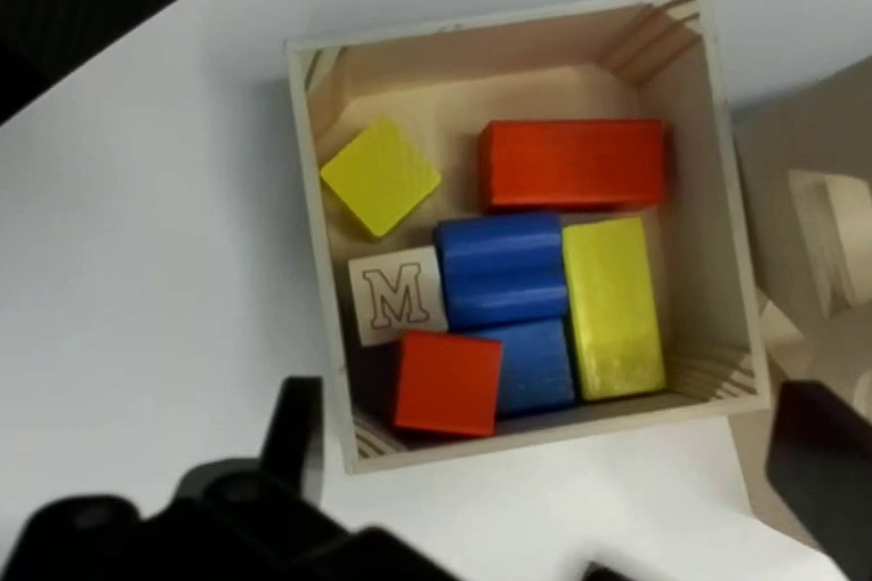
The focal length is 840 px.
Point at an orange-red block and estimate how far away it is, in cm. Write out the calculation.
Location: (558, 164)
Endpoints: (479, 164), (663, 164)
Apparent size = 663 - 479 = 184 px
Actual size: about 6.2 cm
Distance = focal length * actual size / apparent size = 840 * 6.2 / 184 = 28.3 cm
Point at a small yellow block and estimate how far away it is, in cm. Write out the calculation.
Location: (604, 248)
Endpoints: (572, 314), (654, 302)
Apparent size = sqrt((654 - 572)^2 + (314 - 302)^2) = 83 px
Actual size: about 2.9 cm
Distance = focal length * actual size / apparent size = 840 * 2.9 / 83 = 29.3 cm
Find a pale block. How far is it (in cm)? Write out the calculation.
Location: (396, 276)
Endpoints: (354, 303), (441, 288)
Apparent size = sqrt((441 - 354)^2 + (303 - 288)^2) = 88 px
Actual size: about 3.0 cm
Distance = focal length * actual size / apparent size = 840 * 3.0 / 88 = 28.6 cm
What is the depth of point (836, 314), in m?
0.229
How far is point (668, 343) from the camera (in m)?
0.301
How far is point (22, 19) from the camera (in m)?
1.065
